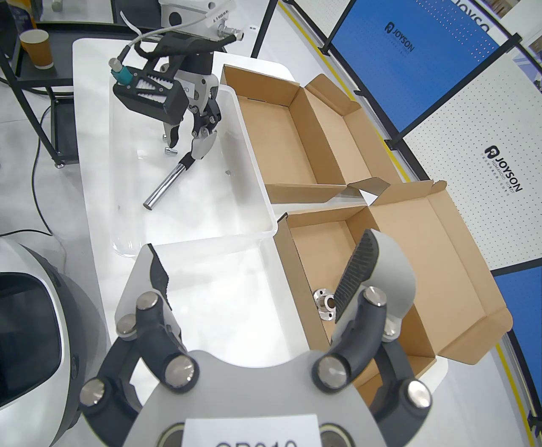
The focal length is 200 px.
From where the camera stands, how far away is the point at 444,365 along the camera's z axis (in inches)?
16.28

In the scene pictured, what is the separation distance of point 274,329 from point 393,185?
0.361 m

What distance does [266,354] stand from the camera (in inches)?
12.34

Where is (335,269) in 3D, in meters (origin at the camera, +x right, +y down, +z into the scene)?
(0.144, 0.105, 0.427)

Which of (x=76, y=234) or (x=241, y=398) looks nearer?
(x=241, y=398)

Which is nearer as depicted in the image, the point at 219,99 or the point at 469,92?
the point at 219,99

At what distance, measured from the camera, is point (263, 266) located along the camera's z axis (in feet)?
1.197

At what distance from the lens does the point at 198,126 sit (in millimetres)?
322

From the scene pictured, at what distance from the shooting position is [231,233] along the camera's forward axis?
361 millimetres

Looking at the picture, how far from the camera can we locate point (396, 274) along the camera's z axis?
80mm

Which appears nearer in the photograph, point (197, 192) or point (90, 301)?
point (197, 192)

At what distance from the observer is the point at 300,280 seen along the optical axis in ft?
1.093

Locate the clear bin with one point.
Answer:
(212, 239)

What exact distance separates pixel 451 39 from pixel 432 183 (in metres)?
2.060

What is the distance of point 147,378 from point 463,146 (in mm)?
2420

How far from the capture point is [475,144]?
60.31 inches

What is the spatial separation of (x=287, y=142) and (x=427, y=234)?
1.313 ft

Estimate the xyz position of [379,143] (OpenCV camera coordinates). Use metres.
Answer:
(0.329, -0.222, 0.580)
